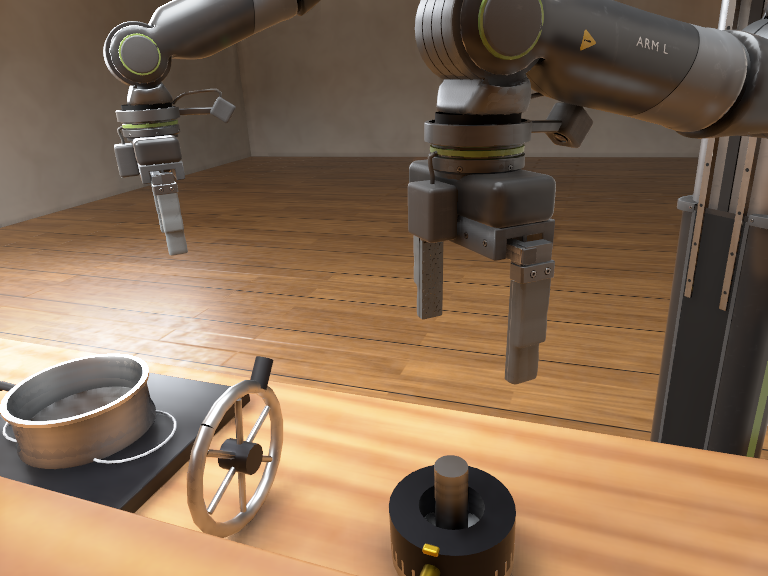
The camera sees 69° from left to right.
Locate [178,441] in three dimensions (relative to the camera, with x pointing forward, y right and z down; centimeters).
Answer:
(59.3, -21.7, 16.2)

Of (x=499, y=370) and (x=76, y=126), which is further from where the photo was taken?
(x=76, y=126)

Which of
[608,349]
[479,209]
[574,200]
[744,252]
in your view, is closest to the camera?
[479,209]

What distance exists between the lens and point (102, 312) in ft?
9.80

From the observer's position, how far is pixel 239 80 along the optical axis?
7965 millimetres

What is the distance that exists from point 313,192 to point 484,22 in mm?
5462

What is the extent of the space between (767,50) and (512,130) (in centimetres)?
20.8

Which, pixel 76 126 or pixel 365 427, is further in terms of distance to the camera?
pixel 76 126

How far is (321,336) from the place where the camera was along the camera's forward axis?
101.57 inches

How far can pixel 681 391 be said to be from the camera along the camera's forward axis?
0.94 meters

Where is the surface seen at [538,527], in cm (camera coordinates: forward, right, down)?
(48.2, 13.3, 20.6)

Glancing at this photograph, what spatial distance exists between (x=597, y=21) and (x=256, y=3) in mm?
445

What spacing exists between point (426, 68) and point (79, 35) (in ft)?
12.65

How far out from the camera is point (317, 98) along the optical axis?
770.1 centimetres

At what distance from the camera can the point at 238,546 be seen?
0.20 m

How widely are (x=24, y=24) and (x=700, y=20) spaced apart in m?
6.61

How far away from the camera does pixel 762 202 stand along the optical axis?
76.5cm

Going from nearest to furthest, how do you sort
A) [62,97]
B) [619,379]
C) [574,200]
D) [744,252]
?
[744,252] → [619,379] → [574,200] → [62,97]

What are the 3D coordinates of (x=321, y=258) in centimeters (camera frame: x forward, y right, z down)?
(365.3, -40.7, -19.2)

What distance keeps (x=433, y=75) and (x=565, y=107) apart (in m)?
7.14

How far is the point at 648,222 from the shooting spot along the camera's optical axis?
13.243 ft

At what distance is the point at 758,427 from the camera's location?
2.928ft

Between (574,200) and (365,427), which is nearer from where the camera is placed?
(365,427)
